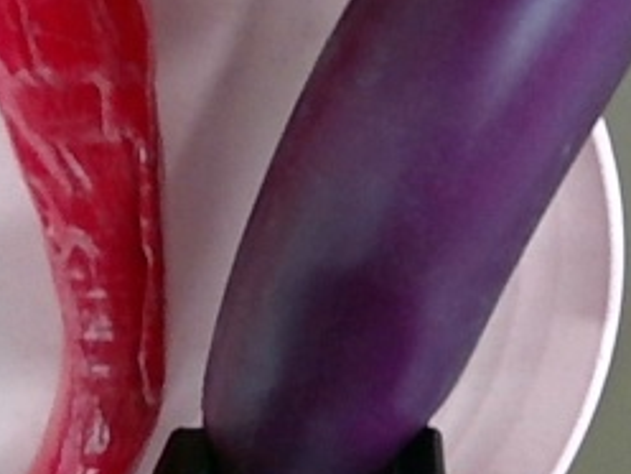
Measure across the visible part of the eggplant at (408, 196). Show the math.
True size ≈ 3.8 cm
Edge pixels: (280, 137), (522, 250)
Apparent size = √((522 − 280)² + (250 − 137)²) = 267 px
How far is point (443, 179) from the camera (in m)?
0.128
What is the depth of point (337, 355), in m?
0.136
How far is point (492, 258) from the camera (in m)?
0.138
